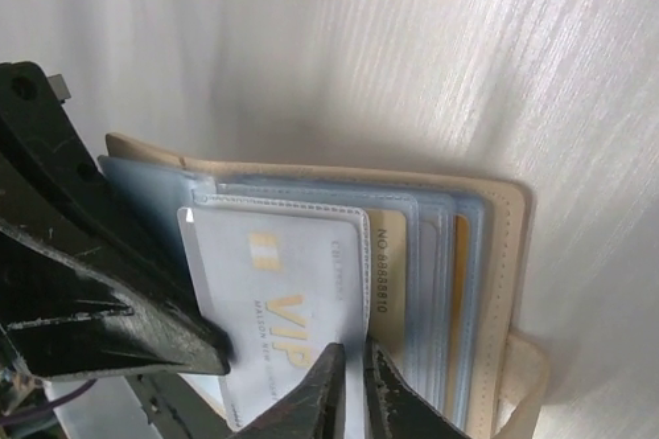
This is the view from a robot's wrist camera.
- If you guide a person facing the camera toward the card holder at column 505, row 232 by clock directions, with 12 straight ahead, is it closer to 9 o'clock or 3 o'clock?
[1] 3 o'clock
[2] 9 o'clock
- [2]
- If the wrist turned the camera toward the card holder at column 505, row 232, would it be turning left or right?
[1] left
[2] right
- [2]
